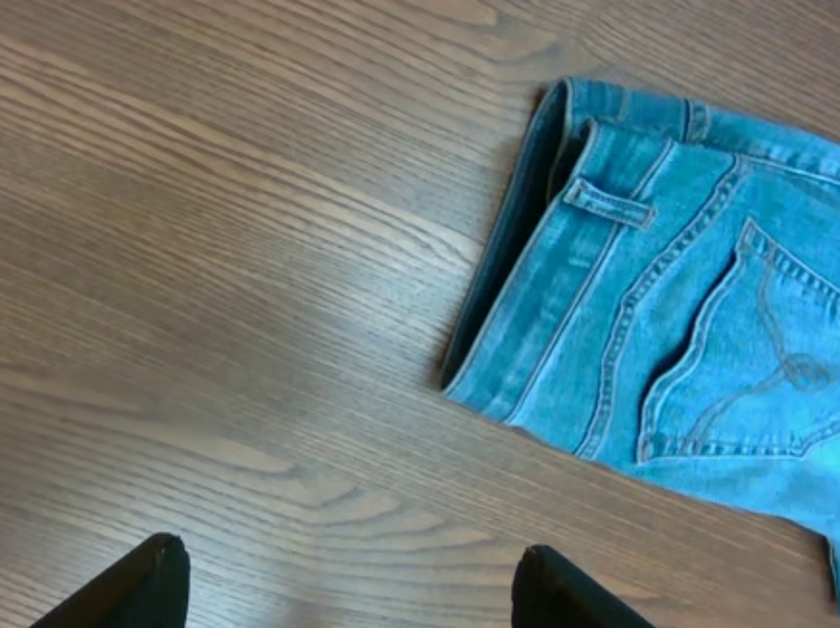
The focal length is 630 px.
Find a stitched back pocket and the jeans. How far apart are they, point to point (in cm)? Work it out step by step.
Stitched back pocket: pixel (762, 392), depth: about 34.8 cm
Jeans: pixel (714, 325), depth: about 33.6 cm
Offset in the image plane: about 5.1 cm
Depth offset = 34.8 - 33.6 = 1.2 cm
Total distance = sqrt(offset in the image plane^2 + depth offset^2) = sqrt(5.1^2 + 1.2^2) = 5.2 cm
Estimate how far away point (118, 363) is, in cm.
35.5
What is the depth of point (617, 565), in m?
0.396
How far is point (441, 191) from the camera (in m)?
0.358
